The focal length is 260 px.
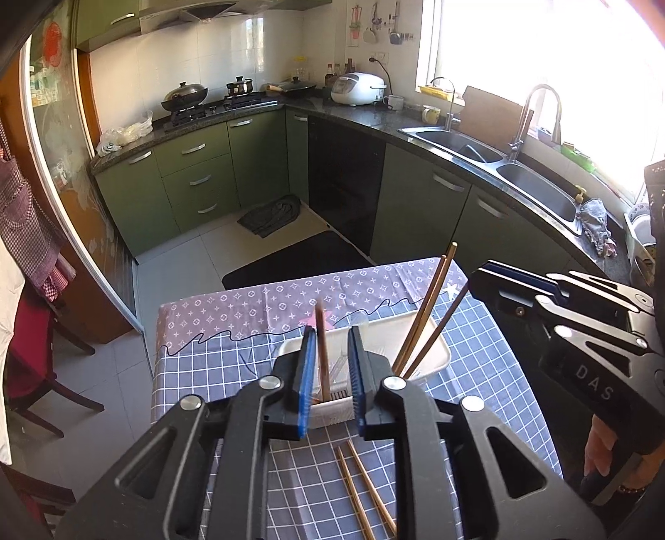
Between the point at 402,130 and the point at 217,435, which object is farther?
the point at 402,130

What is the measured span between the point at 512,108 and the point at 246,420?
1399 millimetres

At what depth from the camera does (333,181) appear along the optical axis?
137.1 centimetres

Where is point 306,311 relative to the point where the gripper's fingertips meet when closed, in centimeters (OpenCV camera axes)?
(-4.0, 3.1, 28.9)

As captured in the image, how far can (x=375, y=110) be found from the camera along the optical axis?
1.223 metres

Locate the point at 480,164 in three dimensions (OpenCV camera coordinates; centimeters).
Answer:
(52.6, -37.7, 72.8)

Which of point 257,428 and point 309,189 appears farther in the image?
point 309,189

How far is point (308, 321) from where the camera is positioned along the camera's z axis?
40.5 cm

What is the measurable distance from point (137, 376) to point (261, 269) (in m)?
0.942

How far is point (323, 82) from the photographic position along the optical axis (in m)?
1.546

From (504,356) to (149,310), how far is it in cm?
161.4

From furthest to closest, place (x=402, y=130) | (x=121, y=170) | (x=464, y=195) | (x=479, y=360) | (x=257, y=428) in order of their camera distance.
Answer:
1. (x=121, y=170)
2. (x=402, y=130)
3. (x=464, y=195)
4. (x=479, y=360)
5. (x=257, y=428)

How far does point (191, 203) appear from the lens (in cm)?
146.1

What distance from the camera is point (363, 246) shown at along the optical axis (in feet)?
4.673

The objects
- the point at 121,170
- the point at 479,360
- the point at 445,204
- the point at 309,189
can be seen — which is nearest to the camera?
the point at 479,360

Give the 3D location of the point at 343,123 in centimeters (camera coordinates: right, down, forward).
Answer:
(6.0, -70.0, 106.0)

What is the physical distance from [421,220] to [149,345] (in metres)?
1.456

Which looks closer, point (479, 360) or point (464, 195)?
point (479, 360)

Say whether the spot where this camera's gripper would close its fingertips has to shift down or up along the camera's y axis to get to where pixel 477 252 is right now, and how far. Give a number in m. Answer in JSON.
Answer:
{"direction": "up", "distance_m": 0.103}

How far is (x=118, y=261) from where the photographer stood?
1116mm

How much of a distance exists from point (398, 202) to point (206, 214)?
1.279 metres

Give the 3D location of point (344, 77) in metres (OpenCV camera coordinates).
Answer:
(0.086, -1.166, 1.201)

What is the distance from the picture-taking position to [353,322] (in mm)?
405

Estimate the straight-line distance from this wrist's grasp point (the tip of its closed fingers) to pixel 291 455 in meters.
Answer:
0.244

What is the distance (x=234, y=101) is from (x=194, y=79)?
1.395ft

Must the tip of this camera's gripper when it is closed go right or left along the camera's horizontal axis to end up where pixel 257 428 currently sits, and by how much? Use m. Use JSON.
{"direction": "left", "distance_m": 0.020}

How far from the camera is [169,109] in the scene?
113.5 centimetres
